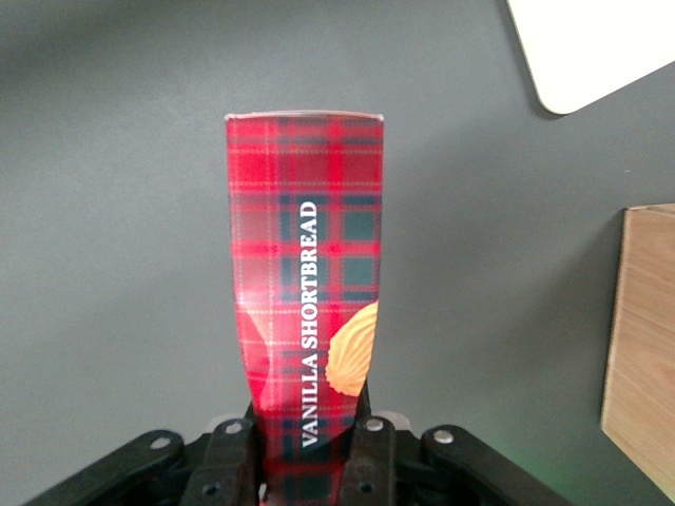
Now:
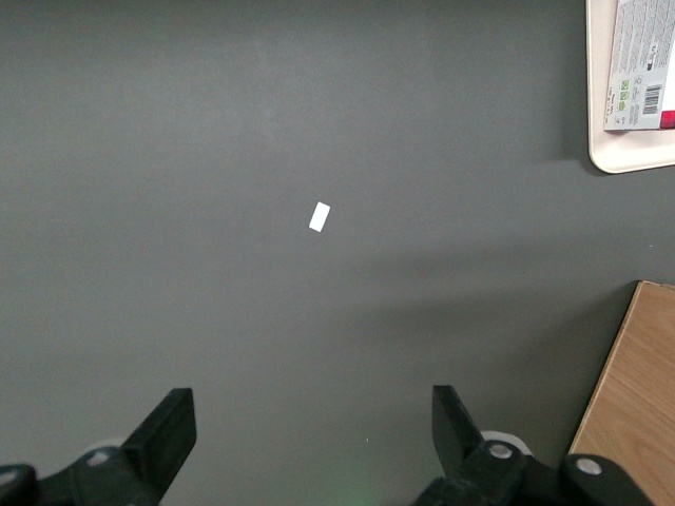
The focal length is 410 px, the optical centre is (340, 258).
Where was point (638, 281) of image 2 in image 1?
[625, 210]
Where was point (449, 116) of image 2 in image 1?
[387, 108]
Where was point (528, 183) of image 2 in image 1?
[488, 150]
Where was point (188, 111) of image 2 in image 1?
[117, 191]
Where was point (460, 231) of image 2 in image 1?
[434, 219]
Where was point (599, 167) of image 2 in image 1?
[551, 109]
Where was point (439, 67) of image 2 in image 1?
[359, 62]
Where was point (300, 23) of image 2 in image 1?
[199, 63]
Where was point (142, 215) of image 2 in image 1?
[112, 309]
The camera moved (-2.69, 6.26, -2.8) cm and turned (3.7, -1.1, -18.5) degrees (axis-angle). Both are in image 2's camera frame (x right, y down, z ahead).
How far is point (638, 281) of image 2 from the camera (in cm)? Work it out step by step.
Match in image 1: (625, 210)
Lens distortion: small
With the camera's turn undone = (625, 210) rotated by (-3.7, 1.1, 18.5) degrees = (634, 331)
Shift in y = 331 - 281 = 50 px
Pixels from centre = 331 - 258 = 73 px
Depth = (focal length * move down - pixels from centre * move ahead) / shift = (410 * 6.26 - 73 * (-2.8)) / 50 = (2566.6 - (-204.4)) / 50 = 2771 / 50 = 55.4 cm
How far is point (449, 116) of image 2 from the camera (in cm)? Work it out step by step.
Match in image 1: (387, 108)
Lens distortion: small
With the camera's turn undone = (387, 108) rotated by (-3.7, 1.1, 18.5) degrees = (434, 160)
Shift in y = 160 - 116 = 44 px
Pixels from centre = 160 - 258 = -98 px
Depth = (focal length * move down - pixels from centre * move ahead) / shift = (410 * 6.26 - (-98) * (-2.8)) / 44 = (2566.6 - 274.4) / 44 = 2292.2 / 44 = 52.1 cm
